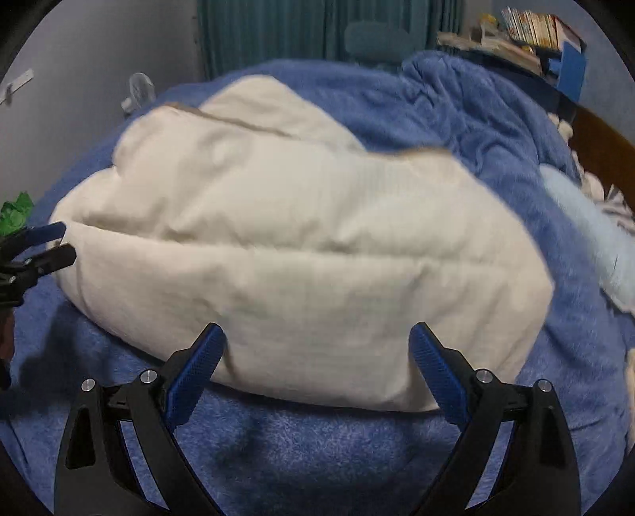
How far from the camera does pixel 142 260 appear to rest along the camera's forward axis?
0.115m

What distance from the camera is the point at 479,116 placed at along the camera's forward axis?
1.391ft

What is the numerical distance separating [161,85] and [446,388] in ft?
8.717

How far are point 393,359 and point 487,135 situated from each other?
20.21 inches

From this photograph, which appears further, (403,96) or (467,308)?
(403,96)

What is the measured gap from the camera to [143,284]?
0.115 meters

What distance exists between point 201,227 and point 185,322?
0.052m

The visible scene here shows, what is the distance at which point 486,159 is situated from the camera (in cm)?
36.0

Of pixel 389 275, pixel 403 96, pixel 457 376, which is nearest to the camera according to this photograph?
pixel 457 376

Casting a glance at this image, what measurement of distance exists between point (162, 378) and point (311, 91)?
0.658 m

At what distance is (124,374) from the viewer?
16.0cm

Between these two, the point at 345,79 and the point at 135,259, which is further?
the point at 345,79

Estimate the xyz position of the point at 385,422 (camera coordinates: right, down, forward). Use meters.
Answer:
(0.054, 0.128, 0.159)

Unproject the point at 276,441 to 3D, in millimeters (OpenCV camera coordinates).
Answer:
(-31, 135, 145)

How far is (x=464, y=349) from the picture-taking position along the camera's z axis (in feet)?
0.374

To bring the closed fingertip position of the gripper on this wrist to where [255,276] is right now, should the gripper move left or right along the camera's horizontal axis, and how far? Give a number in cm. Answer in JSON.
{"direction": "left", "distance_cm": 3.0}

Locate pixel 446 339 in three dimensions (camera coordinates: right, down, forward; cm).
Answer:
(6.9, 4.2, 11.4)

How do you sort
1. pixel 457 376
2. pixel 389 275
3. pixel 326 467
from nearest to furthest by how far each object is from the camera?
1. pixel 457 376
2. pixel 389 275
3. pixel 326 467

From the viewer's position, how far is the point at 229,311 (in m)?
0.114

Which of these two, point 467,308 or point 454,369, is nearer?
point 454,369

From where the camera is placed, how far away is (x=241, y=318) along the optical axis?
114 mm

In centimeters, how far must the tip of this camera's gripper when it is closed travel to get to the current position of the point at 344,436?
10.2

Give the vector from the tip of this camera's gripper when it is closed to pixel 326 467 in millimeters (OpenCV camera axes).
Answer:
(5, 117, 4)

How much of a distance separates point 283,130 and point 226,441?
1.116 ft

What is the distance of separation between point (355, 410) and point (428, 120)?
0.608 meters

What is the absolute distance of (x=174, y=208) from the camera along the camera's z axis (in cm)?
12.0

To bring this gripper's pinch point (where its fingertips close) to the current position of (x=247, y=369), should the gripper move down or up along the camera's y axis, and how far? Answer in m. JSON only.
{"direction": "down", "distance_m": 0.022}
